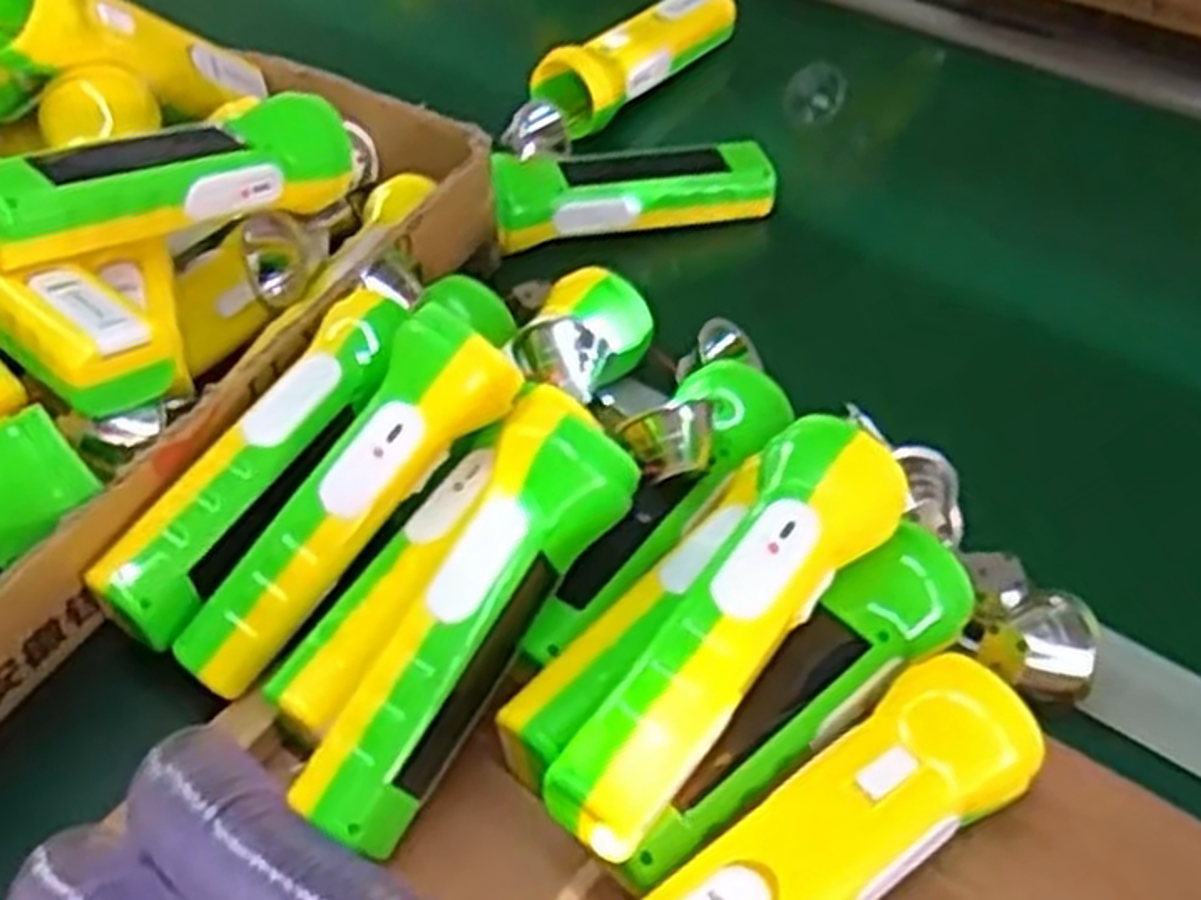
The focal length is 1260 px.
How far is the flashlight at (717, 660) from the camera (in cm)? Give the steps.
Endpoints: (870, 434), (557, 822)
Real size ≈ 16.4 cm
Size in pixels = √((870 - 557)² + (822 - 434)²) = 499 px
Depth = focal length · real size / size in pixels = 1260 · 16.4 / 499 = 41.4 cm
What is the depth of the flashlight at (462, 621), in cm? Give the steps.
Endpoints: (595, 423), (323, 832)
Real size ≈ 17.2 cm
Size in pixels = √((595 - 323)² + (832 - 423)²) = 491 px
Depth = focal length · real size / size in pixels = 1260 · 17.2 / 491 = 44.1 cm
